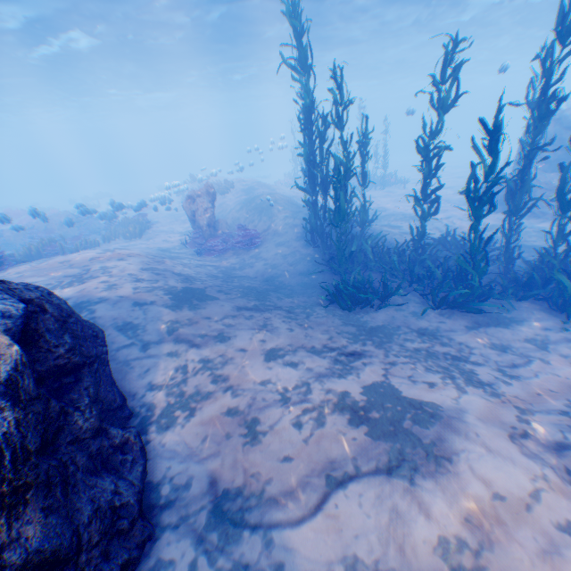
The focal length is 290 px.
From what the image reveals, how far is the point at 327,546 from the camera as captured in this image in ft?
8.60

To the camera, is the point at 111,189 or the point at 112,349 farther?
the point at 111,189

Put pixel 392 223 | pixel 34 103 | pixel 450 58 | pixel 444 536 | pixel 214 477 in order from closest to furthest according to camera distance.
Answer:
pixel 444 536 < pixel 214 477 < pixel 450 58 < pixel 392 223 < pixel 34 103

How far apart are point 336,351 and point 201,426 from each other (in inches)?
104

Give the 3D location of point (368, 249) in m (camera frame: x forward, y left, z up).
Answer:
(9.80, -2.83, 1.24)

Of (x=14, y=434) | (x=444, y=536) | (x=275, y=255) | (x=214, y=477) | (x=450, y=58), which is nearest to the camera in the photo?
(x=14, y=434)

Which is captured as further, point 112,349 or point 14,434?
point 112,349

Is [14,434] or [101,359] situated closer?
[14,434]

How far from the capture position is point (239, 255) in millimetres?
12695

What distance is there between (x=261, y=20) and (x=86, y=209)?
18.6 metres

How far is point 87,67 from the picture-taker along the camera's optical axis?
26.8 metres

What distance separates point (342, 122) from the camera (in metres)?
8.48

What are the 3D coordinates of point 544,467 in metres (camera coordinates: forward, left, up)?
(3.01, -2.73, -1.92)

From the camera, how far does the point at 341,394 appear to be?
13.5 feet

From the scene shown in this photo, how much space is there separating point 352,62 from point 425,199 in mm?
35938

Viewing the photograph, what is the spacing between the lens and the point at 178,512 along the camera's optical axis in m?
3.00

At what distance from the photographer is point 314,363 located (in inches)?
193

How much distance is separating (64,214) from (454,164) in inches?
1726

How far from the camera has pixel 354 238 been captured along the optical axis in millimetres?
10414

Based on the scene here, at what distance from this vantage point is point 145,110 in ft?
170

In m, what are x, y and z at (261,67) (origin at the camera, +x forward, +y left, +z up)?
(32.72, 2.71, 25.00)

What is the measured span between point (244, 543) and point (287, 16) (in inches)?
463

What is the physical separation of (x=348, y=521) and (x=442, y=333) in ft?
16.2
